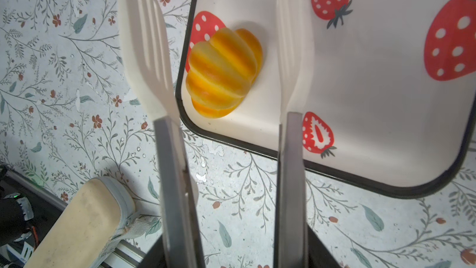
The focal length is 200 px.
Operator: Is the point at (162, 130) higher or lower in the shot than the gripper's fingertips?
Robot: In the shot, the point at (162, 130) appears higher than the gripper's fingertips.
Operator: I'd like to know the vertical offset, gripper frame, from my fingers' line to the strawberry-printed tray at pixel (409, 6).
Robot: It's 3.5 inches up.
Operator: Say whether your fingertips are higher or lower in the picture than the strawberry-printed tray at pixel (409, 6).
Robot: The fingertips are lower in the picture.
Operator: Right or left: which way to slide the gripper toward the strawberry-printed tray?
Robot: Looks like right.
